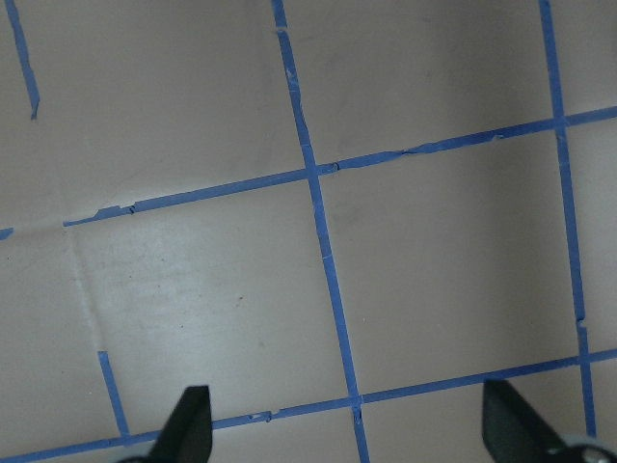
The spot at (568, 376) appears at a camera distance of 463 millimeters.
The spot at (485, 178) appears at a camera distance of 433 millimeters.
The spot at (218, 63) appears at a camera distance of 420 millimeters.
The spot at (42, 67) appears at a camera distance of 423 millimeters.
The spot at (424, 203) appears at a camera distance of 438 millimeters.
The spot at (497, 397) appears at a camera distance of 132 millimeters.
